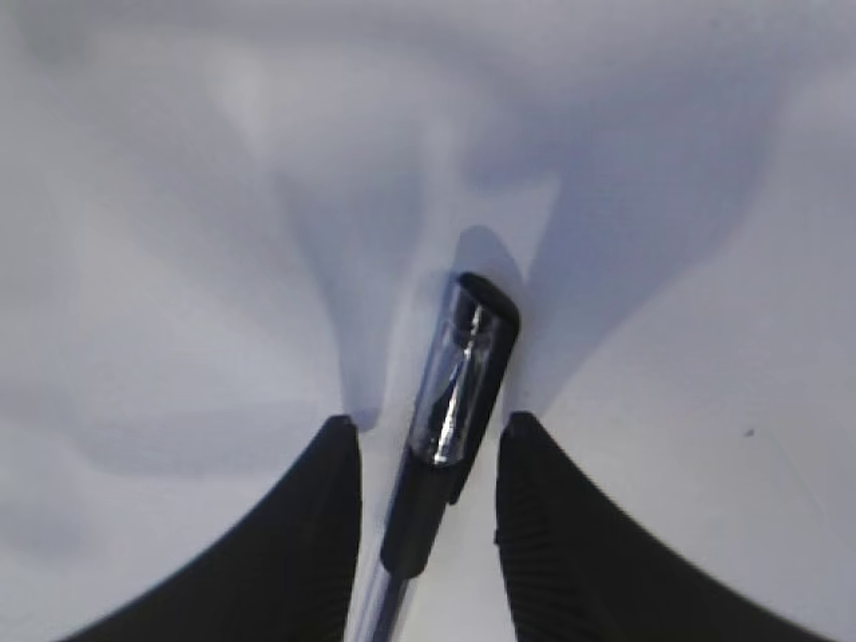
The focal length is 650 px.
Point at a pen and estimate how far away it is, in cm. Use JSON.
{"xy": [479, 320], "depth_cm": 10.8}
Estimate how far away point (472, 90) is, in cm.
9.7
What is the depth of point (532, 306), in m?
0.114
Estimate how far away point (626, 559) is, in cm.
7.3
